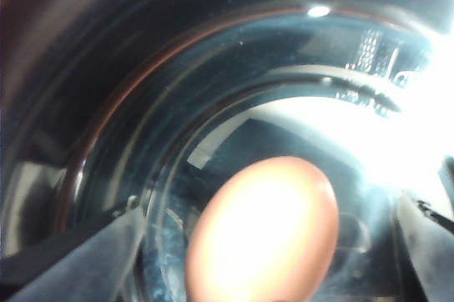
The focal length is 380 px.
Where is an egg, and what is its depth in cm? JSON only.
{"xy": [264, 236], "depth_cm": 9.5}
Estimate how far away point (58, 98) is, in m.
0.118
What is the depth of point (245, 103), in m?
0.151
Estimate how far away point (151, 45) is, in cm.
13.2
